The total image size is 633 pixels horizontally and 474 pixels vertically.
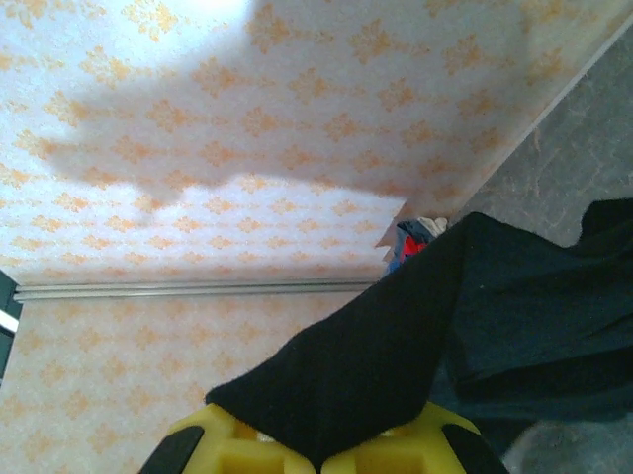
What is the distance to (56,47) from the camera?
425 mm

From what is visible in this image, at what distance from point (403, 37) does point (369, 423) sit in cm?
48.1

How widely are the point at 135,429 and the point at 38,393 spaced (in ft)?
0.731

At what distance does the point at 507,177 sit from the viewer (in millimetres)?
632

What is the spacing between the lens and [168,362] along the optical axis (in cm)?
91.0

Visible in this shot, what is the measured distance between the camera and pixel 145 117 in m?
0.523

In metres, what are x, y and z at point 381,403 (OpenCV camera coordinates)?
(0.011, 0.031, 0.071)

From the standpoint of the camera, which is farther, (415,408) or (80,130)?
(80,130)

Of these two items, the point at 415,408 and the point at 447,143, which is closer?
the point at 415,408

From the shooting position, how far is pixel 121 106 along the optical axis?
502 mm

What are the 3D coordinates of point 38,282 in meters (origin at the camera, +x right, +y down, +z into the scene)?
(-0.666, 0.116, 0.902)

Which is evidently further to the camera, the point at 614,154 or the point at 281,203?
the point at 281,203

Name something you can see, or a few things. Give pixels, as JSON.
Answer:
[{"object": "cloth", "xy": [396, 355]}]

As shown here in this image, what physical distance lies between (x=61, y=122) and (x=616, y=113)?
0.701 m

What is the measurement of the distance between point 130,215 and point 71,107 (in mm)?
260

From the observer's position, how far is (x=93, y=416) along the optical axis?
82.8 centimetres

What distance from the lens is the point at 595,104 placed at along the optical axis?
18.89 inches

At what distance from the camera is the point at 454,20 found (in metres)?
0.445
